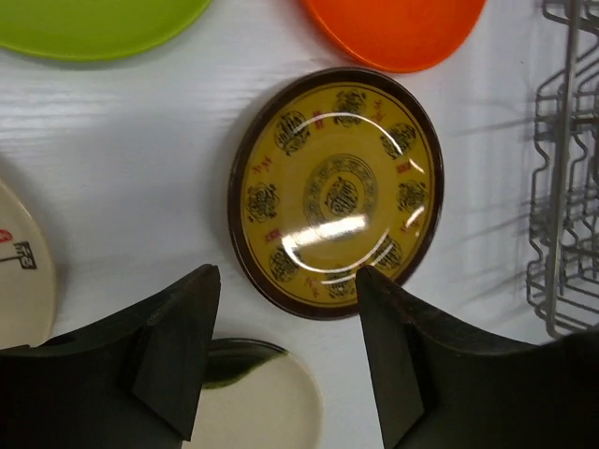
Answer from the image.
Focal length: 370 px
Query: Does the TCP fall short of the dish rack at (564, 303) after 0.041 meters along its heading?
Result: yes
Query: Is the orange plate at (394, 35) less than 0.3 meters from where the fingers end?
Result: yes
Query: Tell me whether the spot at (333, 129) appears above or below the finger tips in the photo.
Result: Above.
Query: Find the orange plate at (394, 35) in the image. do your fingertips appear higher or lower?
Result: Lower.
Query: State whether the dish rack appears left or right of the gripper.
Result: Right.
